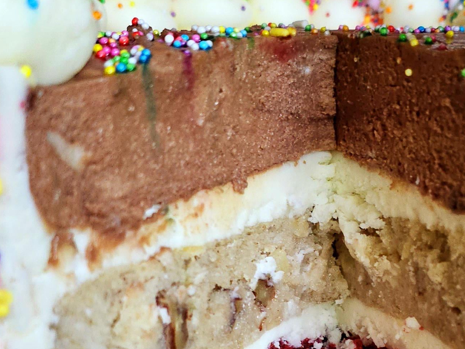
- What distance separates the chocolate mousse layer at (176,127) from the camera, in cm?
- roughly 22.5 cm
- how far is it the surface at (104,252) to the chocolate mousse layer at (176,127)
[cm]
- roughly 3.0 cm
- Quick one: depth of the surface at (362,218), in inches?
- roughly 10.8 in
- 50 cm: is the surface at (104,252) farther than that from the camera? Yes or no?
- no
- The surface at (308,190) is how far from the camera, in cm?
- roughly 27.8 cm
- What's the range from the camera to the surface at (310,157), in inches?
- roughly 10.9 in
